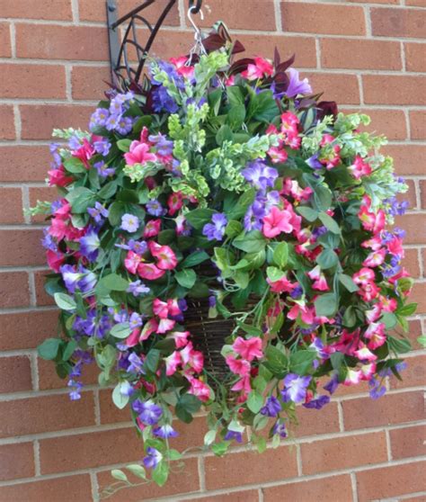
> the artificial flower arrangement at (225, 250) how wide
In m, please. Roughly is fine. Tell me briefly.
About 0.6 m.
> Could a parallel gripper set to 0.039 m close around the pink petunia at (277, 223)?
no
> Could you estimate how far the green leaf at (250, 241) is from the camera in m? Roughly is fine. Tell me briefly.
1.7 m.
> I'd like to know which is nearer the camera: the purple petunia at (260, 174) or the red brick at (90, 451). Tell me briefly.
That's the purple petunia.
